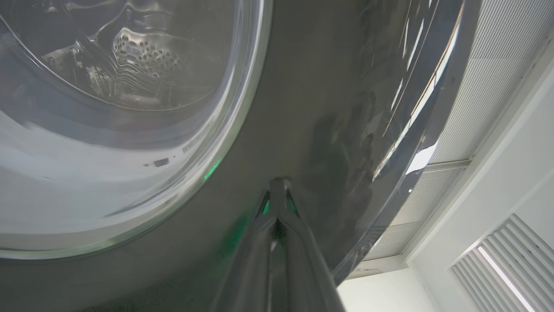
> The spot at <388, 282> is how far from the camera?
2.43 m.
> What depth would a depth sensor at the camera report for the spot at <420, 211>?
2.30 m.
> Quick one: depth of the spot at <438, 234>?
2.27 m.
> Depth estimate for the spot at <362, 282>, please.
2.45 m.
> Compute the depth of the spot at <494, 132> in camera coordinates.
1.75 m.
> Please verify whether the lens is less than 5 m from the spot at <395, 251>. Return a boolean.
True
> distance from camera to the spot at <487, 143>?
1.80 m.
